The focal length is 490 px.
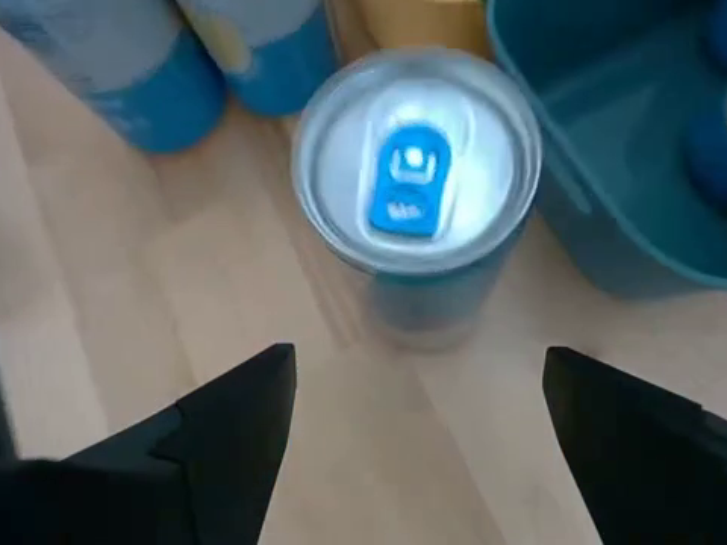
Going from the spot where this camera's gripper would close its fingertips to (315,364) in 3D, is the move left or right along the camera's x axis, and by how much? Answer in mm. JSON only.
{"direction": "left", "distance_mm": 35}

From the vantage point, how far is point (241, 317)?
0.779 feet

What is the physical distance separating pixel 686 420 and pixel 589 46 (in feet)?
0.730

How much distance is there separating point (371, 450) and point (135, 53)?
0.634ft

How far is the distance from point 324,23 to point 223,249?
118mm

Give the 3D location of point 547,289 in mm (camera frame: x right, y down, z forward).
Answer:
(84, 8, 223)

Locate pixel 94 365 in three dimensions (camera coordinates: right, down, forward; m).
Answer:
(-0.131, 0.045, 0.240)

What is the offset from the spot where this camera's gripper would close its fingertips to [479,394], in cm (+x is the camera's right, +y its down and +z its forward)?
(3.8, 3.4, 10.6)

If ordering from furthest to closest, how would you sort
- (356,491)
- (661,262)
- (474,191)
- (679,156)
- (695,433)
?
(679,156)
(356,491)
(661,262)
(474,191)
(695,433)

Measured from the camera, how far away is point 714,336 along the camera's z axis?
209 mm

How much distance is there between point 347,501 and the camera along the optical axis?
0.209 metres

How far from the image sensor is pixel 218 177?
0.855 ft

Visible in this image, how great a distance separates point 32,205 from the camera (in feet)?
0.887

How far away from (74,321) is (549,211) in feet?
0.766

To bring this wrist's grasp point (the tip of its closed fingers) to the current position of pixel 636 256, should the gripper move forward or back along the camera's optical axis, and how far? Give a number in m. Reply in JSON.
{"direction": "forward", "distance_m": 0.047}

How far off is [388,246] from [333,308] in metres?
0.135

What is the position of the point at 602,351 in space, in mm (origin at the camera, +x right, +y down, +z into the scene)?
(105, 35, 213)

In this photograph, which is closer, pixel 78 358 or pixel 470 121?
pixel 470 121

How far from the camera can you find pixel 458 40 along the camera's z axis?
10.18 inches

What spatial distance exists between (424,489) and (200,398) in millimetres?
157

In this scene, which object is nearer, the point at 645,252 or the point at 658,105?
the point at 645,252

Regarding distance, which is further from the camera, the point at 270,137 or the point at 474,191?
the point at 270,137

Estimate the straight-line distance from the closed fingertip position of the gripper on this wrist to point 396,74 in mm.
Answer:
64

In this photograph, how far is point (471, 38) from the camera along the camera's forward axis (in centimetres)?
25.7

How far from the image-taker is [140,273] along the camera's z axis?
0.251 m

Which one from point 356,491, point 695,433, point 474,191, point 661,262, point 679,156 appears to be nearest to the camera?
point 695,433

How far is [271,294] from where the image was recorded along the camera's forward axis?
239 mm
